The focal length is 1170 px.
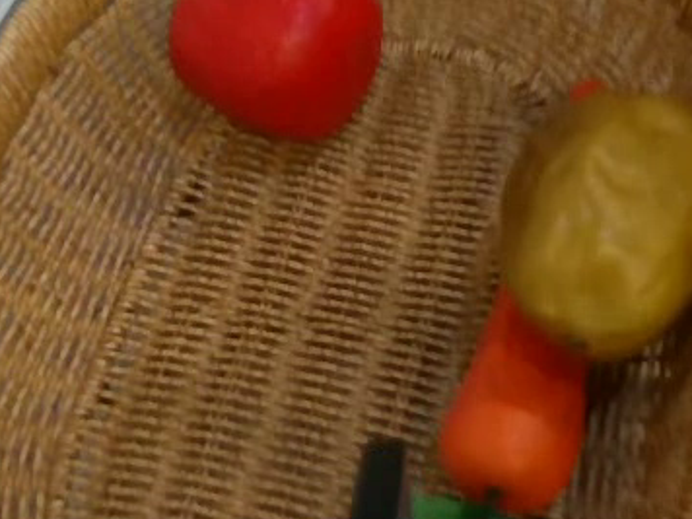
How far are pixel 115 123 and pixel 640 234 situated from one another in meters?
0.226

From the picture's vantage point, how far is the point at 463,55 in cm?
48.9

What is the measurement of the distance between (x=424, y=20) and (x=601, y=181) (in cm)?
17.4

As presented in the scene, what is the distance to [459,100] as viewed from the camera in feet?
1.561

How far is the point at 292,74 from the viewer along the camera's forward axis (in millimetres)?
424

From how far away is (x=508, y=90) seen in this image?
475 millimetres

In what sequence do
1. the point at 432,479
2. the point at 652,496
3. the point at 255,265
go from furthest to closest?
the point at 255,265 > the point at 432,479 > the point at 652,496

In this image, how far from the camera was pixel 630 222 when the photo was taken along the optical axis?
339mm

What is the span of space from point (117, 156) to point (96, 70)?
0.110 feet

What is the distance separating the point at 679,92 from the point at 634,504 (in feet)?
0.528

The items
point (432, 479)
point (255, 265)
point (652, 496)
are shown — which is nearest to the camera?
point (652, 496)

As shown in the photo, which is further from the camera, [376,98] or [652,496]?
[376,98]

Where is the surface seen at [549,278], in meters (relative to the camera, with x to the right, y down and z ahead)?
(0.059, 0.006, 0.340)

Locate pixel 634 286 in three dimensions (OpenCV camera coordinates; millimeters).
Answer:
(83, 8, 333)

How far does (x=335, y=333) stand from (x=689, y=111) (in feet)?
0.481

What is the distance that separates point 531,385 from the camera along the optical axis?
0.355 m

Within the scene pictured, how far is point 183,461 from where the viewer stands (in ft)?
1.334

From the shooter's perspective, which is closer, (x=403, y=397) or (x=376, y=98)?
(x=403, y=397)

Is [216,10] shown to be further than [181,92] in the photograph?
No

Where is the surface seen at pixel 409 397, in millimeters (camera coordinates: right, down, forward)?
(22, 48, 406)

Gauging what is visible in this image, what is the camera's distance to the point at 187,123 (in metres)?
0.482

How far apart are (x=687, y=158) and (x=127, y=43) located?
0.229 m

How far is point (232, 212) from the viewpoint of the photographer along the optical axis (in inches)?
18.18
